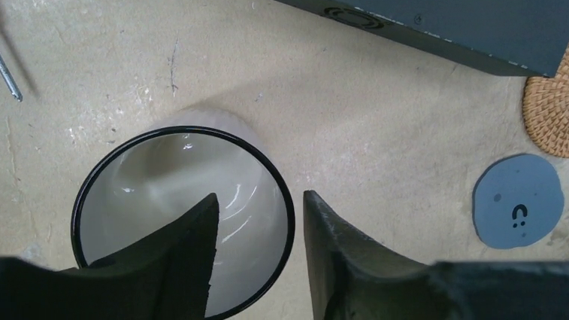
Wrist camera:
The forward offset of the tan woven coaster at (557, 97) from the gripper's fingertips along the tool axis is 11.1 cm.
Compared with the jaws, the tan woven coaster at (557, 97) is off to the right.
